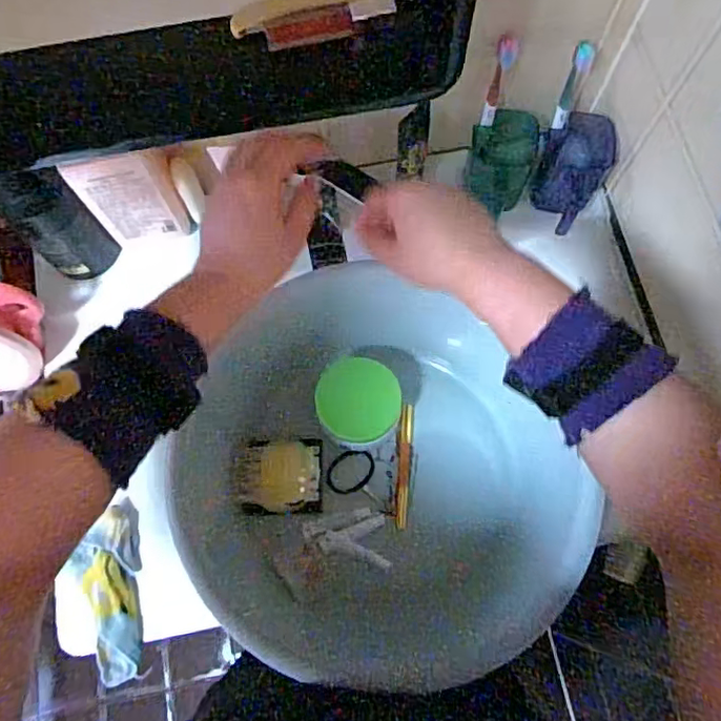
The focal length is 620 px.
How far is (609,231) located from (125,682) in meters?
0.74

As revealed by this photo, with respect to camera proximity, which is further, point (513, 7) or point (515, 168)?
point (515, 168)

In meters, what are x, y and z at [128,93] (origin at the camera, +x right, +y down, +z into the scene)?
(-0.211, -0.243, 0.559)

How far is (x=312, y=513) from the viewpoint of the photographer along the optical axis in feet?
2.18

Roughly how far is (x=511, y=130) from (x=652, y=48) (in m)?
0.16

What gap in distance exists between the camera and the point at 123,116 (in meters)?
0.57

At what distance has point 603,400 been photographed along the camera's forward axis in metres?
0.37

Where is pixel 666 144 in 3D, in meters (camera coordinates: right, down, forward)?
(0.313, -0.221, 0.629)

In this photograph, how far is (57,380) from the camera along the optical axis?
0.36m

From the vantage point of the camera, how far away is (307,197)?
25.86 inches

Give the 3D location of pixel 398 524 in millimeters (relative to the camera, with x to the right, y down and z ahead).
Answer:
(41, 177, 661)

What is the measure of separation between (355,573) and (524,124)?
0.53m

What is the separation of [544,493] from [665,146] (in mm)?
378

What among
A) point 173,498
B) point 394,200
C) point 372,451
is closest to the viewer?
point 394,200

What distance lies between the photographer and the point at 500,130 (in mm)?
705

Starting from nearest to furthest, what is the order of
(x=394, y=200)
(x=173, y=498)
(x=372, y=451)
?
(x=394, y=200) → (x=173, y=498) → (x=372, y=451)

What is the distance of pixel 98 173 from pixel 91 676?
1.663 feet

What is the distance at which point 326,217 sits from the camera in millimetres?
657

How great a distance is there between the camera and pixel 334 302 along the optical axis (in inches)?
28.14

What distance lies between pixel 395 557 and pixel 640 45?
1.937ft

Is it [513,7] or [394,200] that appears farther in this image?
[513,7]

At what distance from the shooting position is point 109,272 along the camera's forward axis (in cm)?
77.7

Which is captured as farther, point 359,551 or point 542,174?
point 542,174
